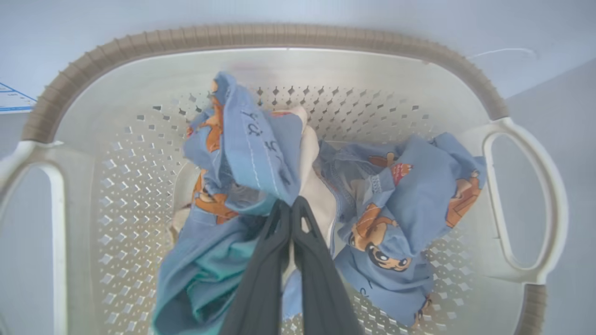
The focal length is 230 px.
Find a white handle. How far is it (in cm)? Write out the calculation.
Position in the image: (526, 205)
Endpoints: (507, 117), (547, 274)
Size in the image = √((547 - 507)² + (274 - 117)²) = 162 px
Actual size ≈ 10.1 cm
Distance = focal length × actual size / size in the image = 230 × 10.1 / 162 = 14.3 cm
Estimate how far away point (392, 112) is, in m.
0.206
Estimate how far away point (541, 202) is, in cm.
13.6
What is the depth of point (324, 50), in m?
0.148
